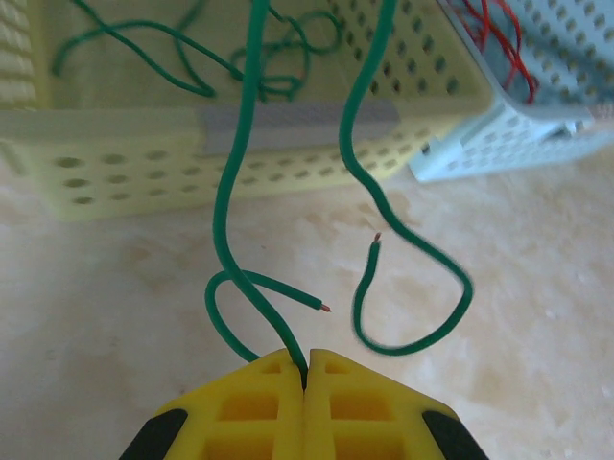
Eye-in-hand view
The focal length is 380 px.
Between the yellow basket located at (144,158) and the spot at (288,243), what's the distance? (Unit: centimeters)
roughly 9.0 cm
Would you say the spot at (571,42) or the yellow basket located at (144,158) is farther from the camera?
the spot at (571,42)
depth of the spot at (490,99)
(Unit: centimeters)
roughly 17.8 cm
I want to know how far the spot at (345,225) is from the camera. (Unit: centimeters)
roughly 22.4 cm
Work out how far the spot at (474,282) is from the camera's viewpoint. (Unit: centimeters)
roughly 23.7 cm
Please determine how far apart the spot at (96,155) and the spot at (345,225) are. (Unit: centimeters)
roughly 13.7 cm
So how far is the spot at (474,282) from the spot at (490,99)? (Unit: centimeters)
roughly 11.3 cm
